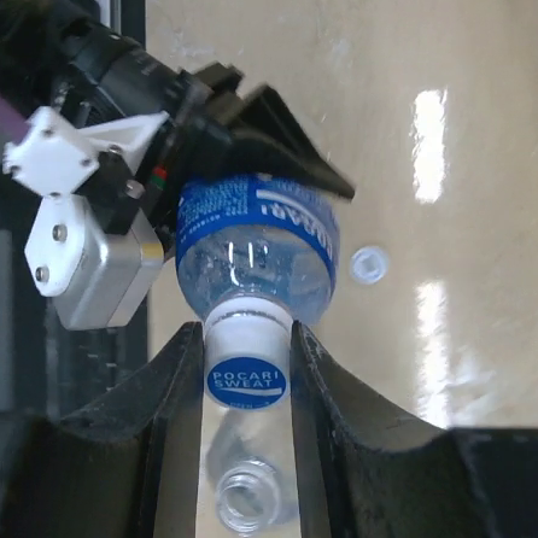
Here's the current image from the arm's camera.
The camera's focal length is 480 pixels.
**Question:** Viewing this photo upside down, on which side of the whitish cap at (369, 264) does the blue-labelled bottle at (257, 238) appear: left or right?
**Answer:** right

**Question:** Splitting the picture with one vertical line so the blue cap at (246, 384) and the whitish cap at (369, 264) land on different sides, which side gets the blue cap at (246, 384): right or left?
**Answer:** left

**Question:** If the camera faces along -z, as in OpenGL, which would have the smaller z coordinate, the whitish cap at (369, 264) or the blue cap at (246, 384)?
**Answer:** the whitish cap

